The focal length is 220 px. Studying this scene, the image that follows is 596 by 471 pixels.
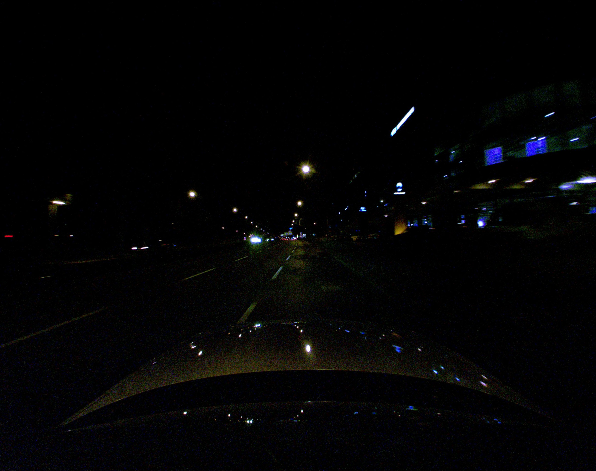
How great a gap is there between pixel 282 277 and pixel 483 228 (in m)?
10.7

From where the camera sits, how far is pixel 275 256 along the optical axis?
52.4ft

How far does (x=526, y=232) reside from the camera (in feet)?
33.1

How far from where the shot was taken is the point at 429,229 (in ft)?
69.0

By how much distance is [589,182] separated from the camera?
2241 cm

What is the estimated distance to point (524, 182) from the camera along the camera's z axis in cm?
2150

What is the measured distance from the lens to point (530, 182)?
71.1 ft

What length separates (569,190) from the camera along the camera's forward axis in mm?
25920

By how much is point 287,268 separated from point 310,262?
1.94 metres

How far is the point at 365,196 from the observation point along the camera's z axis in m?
21.9

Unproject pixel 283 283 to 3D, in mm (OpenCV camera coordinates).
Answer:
(-598, 1543, 7109)

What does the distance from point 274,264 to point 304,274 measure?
3.64 meters

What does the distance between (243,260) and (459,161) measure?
464 inches

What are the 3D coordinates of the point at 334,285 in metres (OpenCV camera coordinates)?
(0.98, 1.52, 6.69)

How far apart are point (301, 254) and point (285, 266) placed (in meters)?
7.10

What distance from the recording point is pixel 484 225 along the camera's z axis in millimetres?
11739

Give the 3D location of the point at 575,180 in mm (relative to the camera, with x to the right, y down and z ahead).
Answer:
(26312, -5130, 21450)
